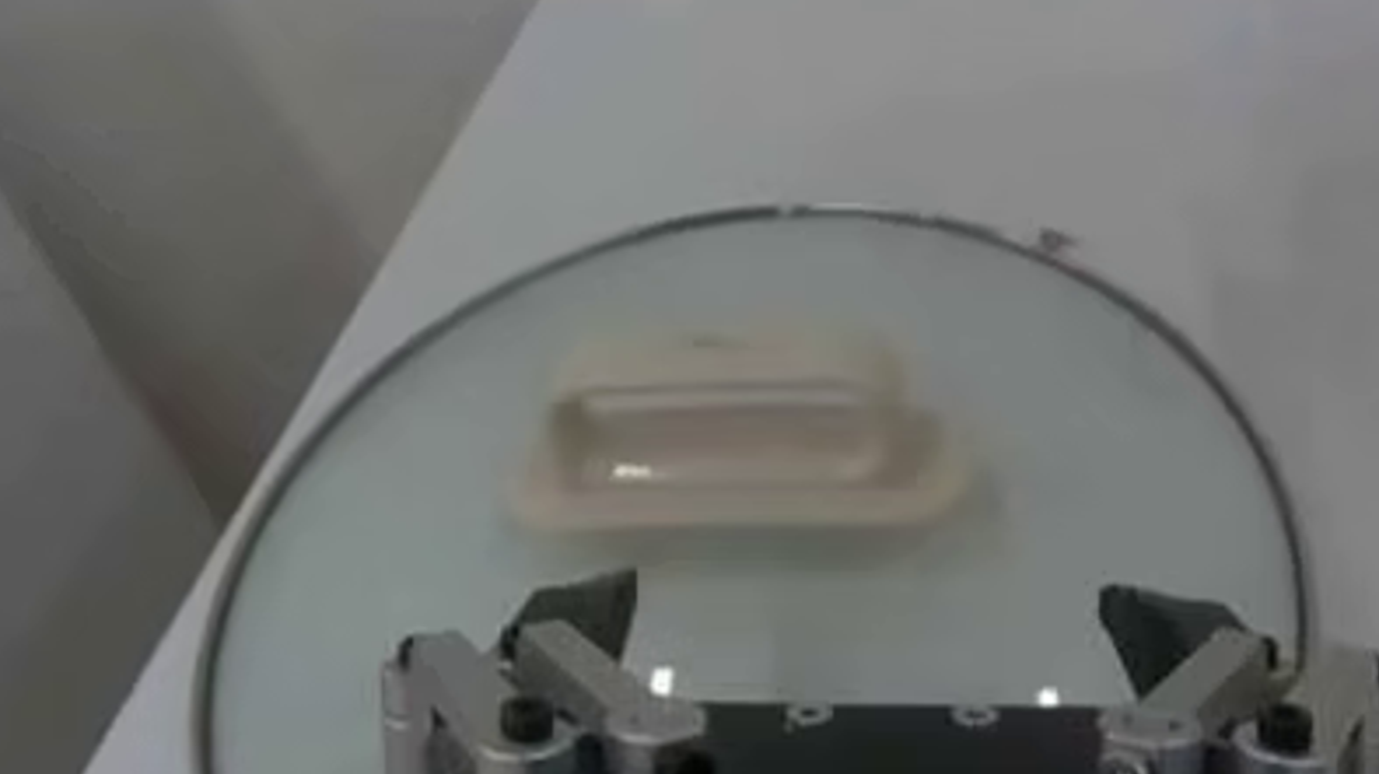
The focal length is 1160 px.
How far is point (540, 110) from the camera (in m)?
0.496
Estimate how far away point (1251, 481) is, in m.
0.307
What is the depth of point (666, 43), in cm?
52.6
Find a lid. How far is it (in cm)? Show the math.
Location: (1128, 485)
Edge pixels: (202, 715), (1187, 351)
Size in pixels = √((1187 − 202)² + (715 − 351)²) = 1050 px
Actual size ≈ 28.5 cm
Distance = focal length × actual size / size in pixels = 1160 × 28.5 / 1050 = 31.5 cm
